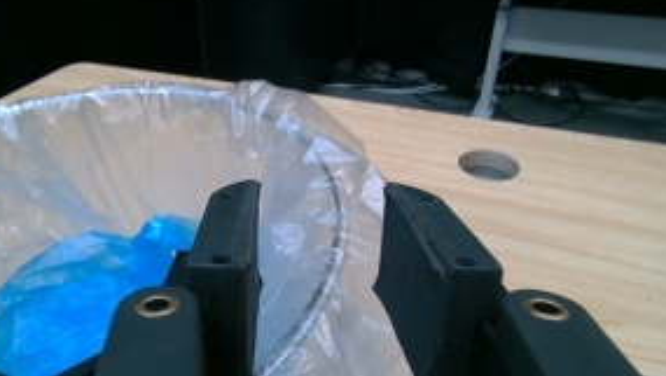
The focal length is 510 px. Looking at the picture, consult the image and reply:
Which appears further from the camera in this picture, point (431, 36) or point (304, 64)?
point (431, 36)

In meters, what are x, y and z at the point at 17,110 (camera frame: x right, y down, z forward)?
(-0.124, -0.031, 0.187)

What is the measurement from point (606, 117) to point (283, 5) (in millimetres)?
1173

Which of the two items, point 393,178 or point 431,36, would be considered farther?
point 431,36

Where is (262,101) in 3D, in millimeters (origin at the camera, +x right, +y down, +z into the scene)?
(-26, -32, 185)

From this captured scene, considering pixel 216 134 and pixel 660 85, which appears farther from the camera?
pixel 660 85

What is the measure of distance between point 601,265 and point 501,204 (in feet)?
0.260

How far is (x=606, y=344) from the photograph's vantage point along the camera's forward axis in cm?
6.6

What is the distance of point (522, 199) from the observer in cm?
40.6

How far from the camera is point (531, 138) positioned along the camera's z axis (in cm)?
48.3

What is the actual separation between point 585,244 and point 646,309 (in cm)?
5.8

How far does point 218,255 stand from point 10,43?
1.456 metres

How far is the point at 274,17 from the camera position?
4.969ft

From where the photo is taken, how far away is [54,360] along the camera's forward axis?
15.3cm

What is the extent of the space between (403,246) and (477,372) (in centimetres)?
2.5

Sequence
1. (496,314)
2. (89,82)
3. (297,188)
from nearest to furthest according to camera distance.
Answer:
(496,314) → (297,188) → (89,82)

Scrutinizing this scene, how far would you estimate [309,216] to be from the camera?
0.505ft

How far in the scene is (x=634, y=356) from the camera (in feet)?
0.949

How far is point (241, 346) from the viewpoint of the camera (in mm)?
72

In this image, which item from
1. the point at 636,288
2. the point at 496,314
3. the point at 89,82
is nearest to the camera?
the point at 496,314

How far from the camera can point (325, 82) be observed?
6.859 ft

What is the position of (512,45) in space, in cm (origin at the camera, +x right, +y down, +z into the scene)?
(59.0, -47.3, 175.5)

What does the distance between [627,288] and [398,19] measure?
195.4 centimetres
